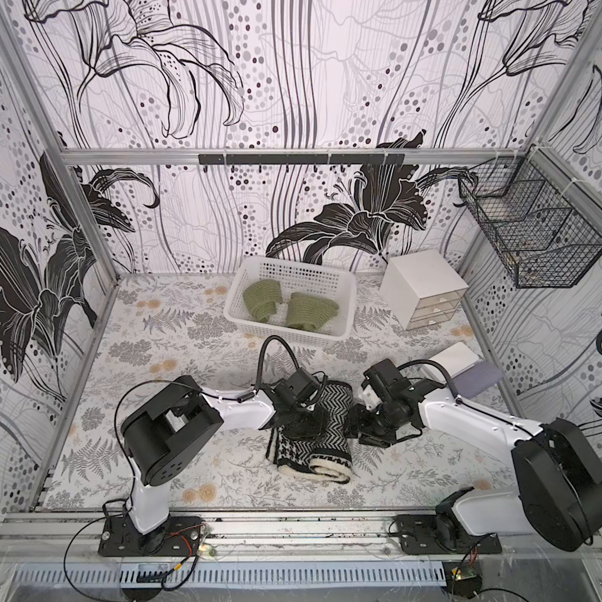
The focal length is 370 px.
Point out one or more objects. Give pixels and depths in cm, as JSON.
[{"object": "white mini drawer cabinet", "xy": [422, 289], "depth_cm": 99.9}, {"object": "white plastic laundry basket", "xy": [318, 301], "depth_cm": 105.3}]
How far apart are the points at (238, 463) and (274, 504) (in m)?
0.12
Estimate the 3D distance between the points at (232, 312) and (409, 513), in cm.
64.1
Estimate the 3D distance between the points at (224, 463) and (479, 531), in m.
0.51
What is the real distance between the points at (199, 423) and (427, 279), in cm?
79.5
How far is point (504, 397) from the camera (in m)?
0.97
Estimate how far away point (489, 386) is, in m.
0.96
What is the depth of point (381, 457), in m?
0.85
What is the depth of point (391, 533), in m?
0.75
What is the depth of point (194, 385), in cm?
53.2
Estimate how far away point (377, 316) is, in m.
1.12
